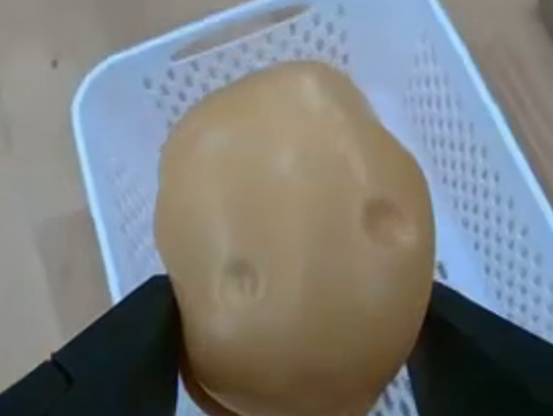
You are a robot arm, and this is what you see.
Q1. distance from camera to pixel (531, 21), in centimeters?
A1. About 32.8 centimeters from the camera.

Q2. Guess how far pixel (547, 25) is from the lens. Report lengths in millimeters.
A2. About 325 millimeters.

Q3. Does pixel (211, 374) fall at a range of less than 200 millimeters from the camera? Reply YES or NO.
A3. YES

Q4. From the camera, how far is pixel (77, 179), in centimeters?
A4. 33.2 centimeters.

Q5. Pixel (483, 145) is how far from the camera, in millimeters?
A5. Pixel (483, 145) sits about 249 millimeters away.

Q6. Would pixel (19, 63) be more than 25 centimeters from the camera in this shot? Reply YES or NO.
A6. YES

